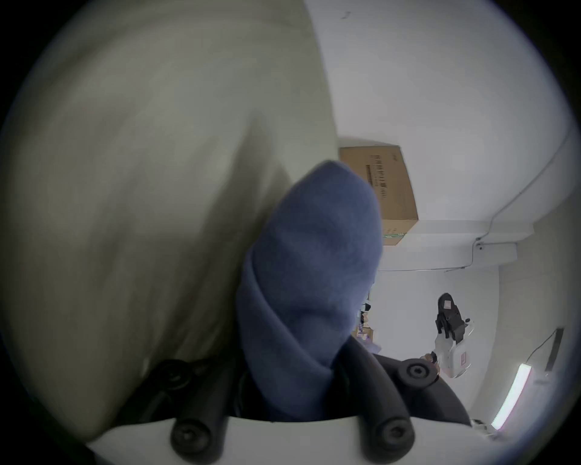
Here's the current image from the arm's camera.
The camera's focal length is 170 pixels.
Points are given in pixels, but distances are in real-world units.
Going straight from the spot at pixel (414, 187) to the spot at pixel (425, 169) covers twenty-seven centimetres.
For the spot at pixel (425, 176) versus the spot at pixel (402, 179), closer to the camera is the spot at pixel (402, 179).
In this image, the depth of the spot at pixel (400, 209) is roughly eighty-nine centimetres.
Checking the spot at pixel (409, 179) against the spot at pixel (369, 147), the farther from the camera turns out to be the spot at pixel (369, 147).
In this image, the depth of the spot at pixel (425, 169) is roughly one hundred eleven centimetres.
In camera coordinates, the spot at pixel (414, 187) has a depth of one hundred thirty-five centimetres.
